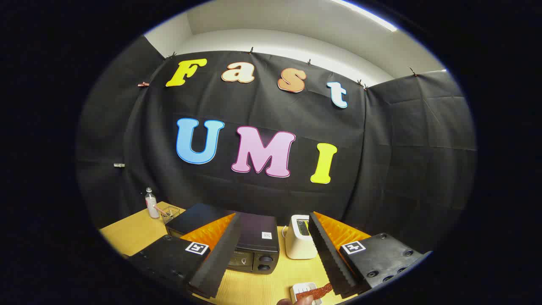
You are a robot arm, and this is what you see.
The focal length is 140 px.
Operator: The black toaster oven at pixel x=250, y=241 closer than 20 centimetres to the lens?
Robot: No
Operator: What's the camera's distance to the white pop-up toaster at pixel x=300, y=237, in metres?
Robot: Roughly 0.383 metres
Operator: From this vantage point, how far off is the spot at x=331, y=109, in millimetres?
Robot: Roughly 881 millimetres
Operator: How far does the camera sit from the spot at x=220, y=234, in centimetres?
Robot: Roughly 9.0 centimetres
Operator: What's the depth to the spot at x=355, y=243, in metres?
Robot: Roughly 0.062 metres
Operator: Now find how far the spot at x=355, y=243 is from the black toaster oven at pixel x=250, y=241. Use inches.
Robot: Roughly 12.7 inches
